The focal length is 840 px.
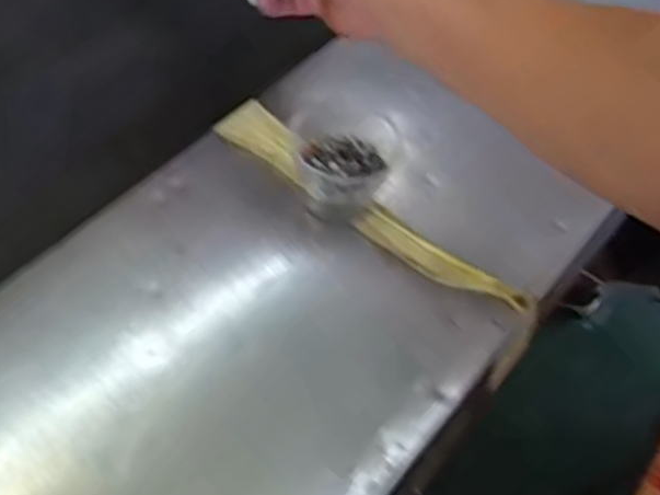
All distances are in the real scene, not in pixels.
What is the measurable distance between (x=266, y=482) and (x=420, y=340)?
0.112m

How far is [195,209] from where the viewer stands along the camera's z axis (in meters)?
0.491

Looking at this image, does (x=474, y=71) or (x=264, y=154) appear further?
(x=264, y=154)

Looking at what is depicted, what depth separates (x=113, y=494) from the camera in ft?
1.311

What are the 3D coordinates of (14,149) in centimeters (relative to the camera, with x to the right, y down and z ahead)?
(-21.7, -6.8, 57.6)

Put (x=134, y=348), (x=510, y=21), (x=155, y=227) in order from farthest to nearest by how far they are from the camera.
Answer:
(x=155, y=227) → (x=134, y=348) → (x=510, y=21)

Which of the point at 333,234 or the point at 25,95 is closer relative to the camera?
the point at 333,234

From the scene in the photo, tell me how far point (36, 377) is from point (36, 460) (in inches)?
1.64

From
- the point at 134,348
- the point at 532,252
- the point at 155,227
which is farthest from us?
the point at 532,252

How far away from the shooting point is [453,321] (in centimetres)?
46.3

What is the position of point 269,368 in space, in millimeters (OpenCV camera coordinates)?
(-31, 61, 439)

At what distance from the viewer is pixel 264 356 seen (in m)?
0.442

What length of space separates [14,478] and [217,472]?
9.3 cm

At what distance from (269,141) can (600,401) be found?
0.905 metres

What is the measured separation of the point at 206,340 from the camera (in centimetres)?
44.1

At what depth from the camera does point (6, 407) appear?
16.38 inches

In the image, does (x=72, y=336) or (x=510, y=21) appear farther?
(x=72, y=336)

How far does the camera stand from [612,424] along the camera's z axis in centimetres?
124.7

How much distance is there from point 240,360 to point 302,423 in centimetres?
4.5

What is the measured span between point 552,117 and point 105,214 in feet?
0.859

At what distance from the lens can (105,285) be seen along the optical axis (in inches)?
17.97

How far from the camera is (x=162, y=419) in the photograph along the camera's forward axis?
1.365 feet

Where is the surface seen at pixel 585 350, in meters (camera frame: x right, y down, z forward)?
(0.387, 0.155, 1.281)
